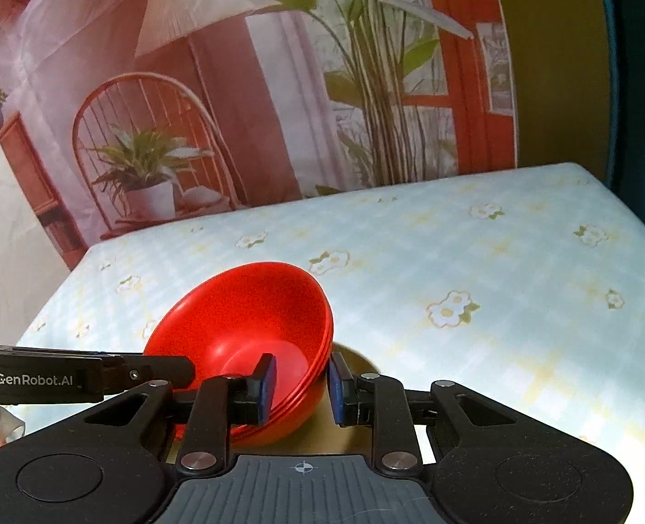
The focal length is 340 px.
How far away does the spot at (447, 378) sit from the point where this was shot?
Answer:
23.0cm.
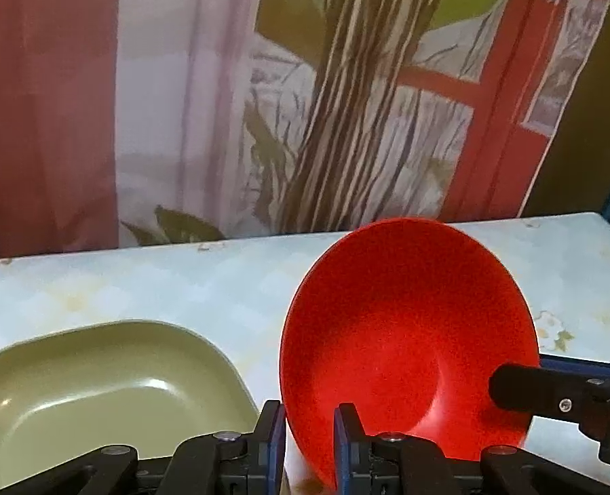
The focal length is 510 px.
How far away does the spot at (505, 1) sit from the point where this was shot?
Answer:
34.7cm.
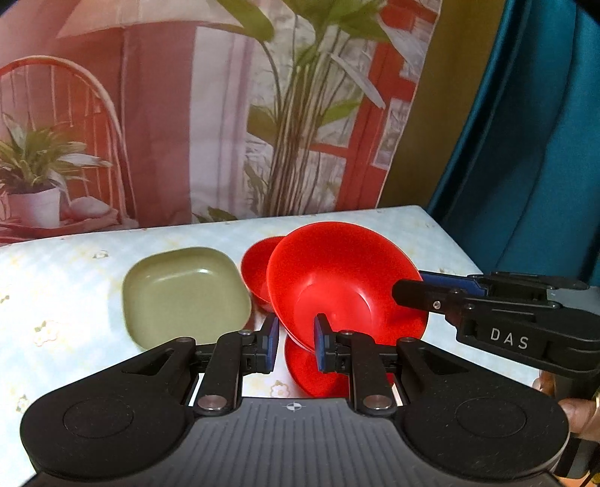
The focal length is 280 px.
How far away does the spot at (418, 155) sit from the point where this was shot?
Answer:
58.1cm.
